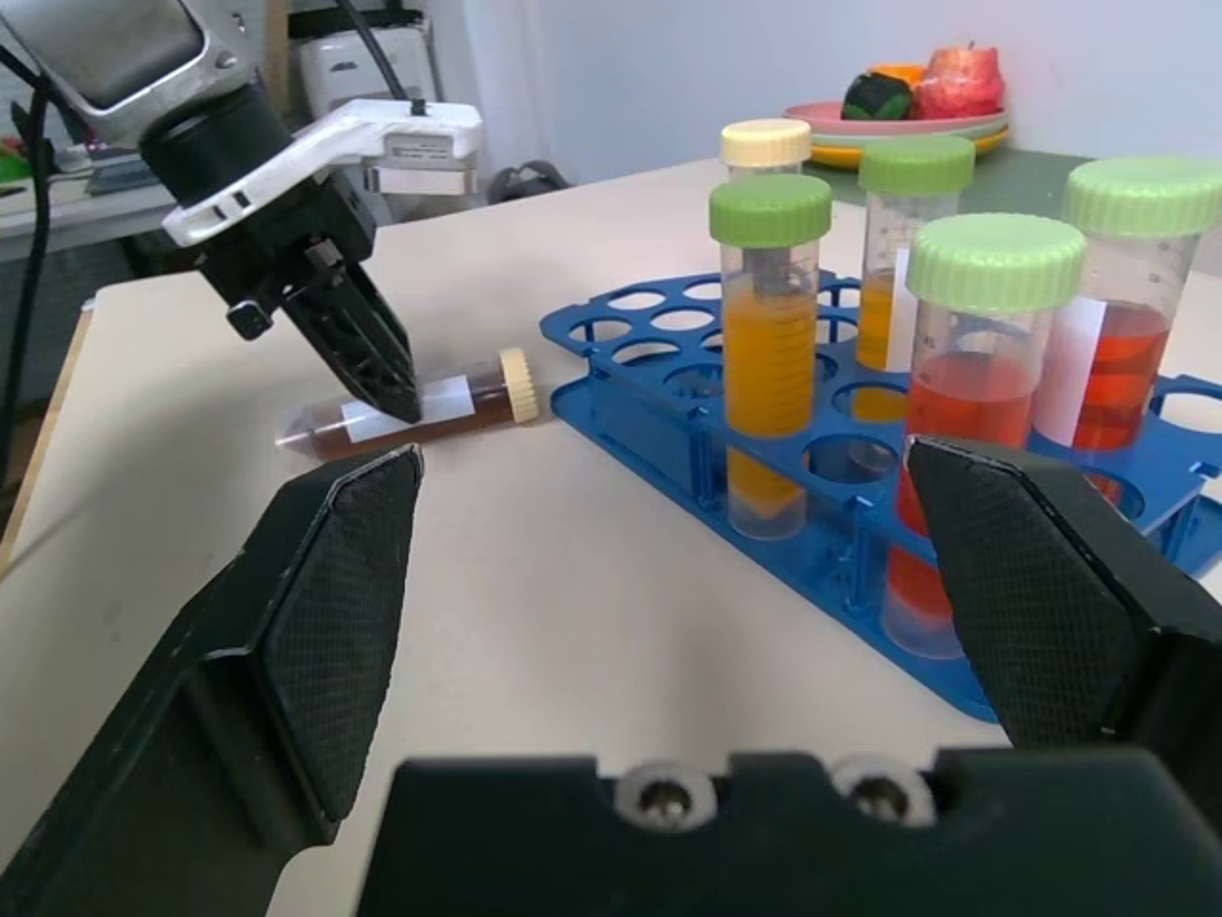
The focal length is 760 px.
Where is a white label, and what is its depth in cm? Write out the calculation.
Location: (1079, 323)
Endpoints: (1049, 437), (1085, 296)
Apparent size = √((1085 − 1049)² + (437 − 296)²) = 146 px
True size ≈ 4.1 cm
Depth = focal length × true size / apparent size = 760 × 4.1 / 146 = 21.3 cm
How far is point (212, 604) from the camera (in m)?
0.07
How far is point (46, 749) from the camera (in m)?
0.21
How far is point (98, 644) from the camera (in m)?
0.25
